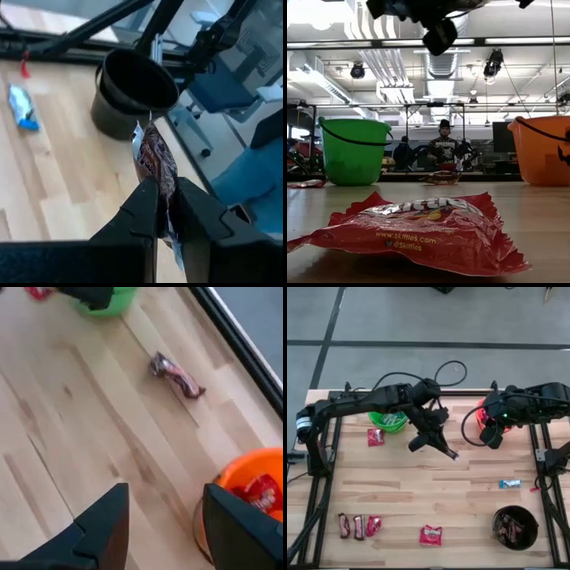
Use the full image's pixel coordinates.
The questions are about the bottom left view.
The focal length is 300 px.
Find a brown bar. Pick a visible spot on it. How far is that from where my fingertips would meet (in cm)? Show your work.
Where the fingertips would meet: at (174, 501), depth ≈ 10.9 cm
Brown bar: at (176, 376), depth ≈ 45.7 cm
Forward = object depth − fingertip depth = 45.7 − 10.9 = 34.8 cm
Right of the fingertips ≈ 3.7 cm
Down from the fingertips ≈ -13.1 cm
Distance = √(forward² + right² + down²) = √(34.8² + 3.7² + (-13.1)²) = 37.4 cm
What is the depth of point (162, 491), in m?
0.439
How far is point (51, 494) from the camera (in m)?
0.422
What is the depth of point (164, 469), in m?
0.447
